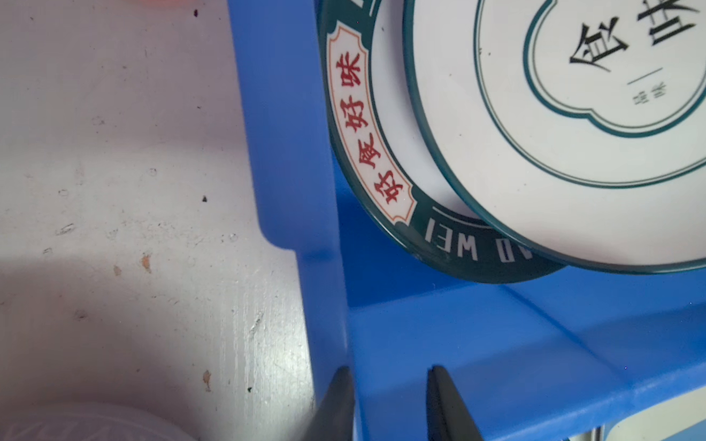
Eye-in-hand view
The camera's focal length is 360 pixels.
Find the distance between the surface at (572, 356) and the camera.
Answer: ~14.0 cm.
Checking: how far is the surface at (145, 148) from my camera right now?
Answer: ~17.4 cm.
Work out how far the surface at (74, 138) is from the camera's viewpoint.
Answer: ~16.9 cm.
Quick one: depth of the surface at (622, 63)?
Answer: ~14.0 cm.
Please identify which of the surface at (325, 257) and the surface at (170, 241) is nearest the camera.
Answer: The surface at (325, 257).
